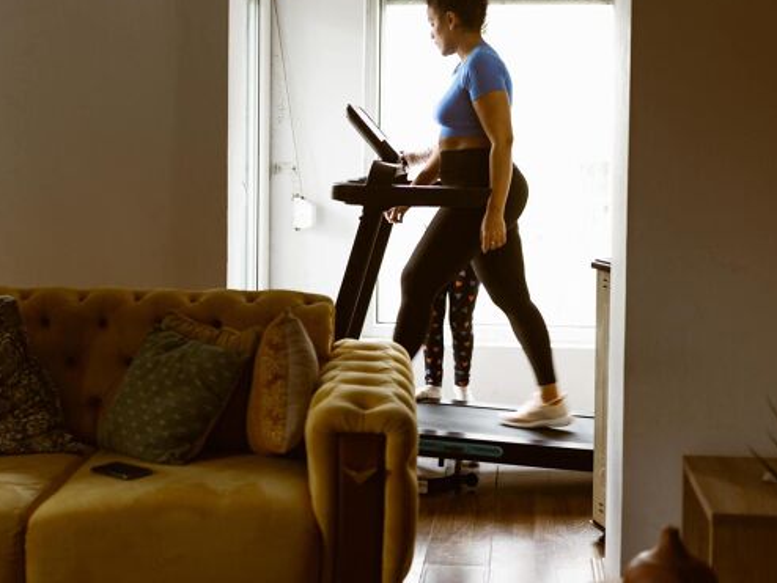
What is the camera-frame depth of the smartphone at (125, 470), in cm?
308.0
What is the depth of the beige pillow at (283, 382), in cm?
318.0
